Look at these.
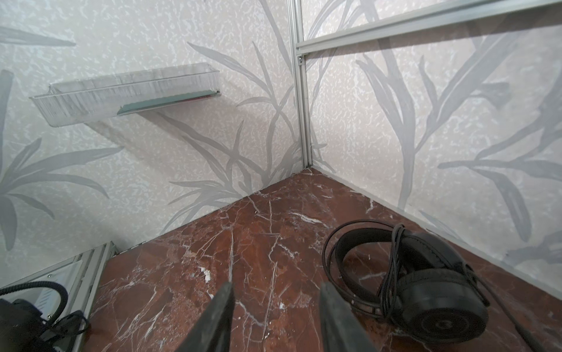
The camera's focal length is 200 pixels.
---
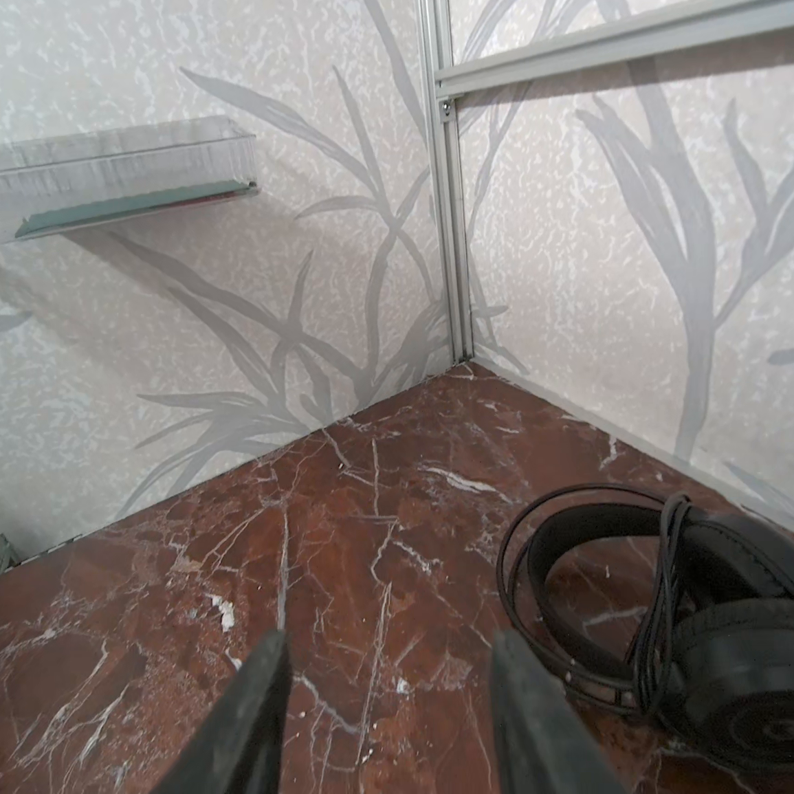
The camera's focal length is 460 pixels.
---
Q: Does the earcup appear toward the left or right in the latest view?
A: Right.
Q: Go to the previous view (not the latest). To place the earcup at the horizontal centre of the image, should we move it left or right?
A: Left.
